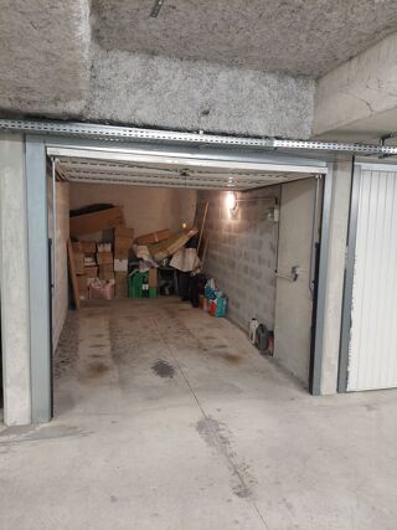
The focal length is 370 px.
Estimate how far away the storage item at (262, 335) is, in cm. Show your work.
Endpoints: (262, 323), (261, 351)
Real size: about 36.6 cm
Size in the image = sqrt((262 - 261)^2 + (351 - 323)^2) = 28 px
Depth = focal length * real size / size in the image = 370 * 36.6 / 28 = 483.6 cm
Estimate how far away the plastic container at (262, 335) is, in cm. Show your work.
Endpoints: (262, 323), (261, 351)
Real size: about 36.6 cm
Size in the image = sqrt((262 - 261)^2 + (351 - 323)^2) = 28 px
Depth = focal length * real size / size in the image = 370 * 36.6 / 28 = 483.6 cm
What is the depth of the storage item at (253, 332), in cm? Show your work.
Endpoints: (256, 318), (251, 343)
Real size: about 33.5 cm
Size in the image = sqrt((256 - 251)^2 + (343 - 318)^2) = 25 px
Depth = focal length * real size / size in the image = 370 * 33.5 / 25 = 495.8 cm
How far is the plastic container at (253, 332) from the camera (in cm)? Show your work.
Endpoints: (255, 317), (250, 341)
Real size: about 33.1 cm
Size in the image = sqrt((255 - 250)^2 + (341 - 317)^2) = 25 px
Depth = focal length * real size / size in the image = 370 * 33.1 / 25 = 489.9 cm
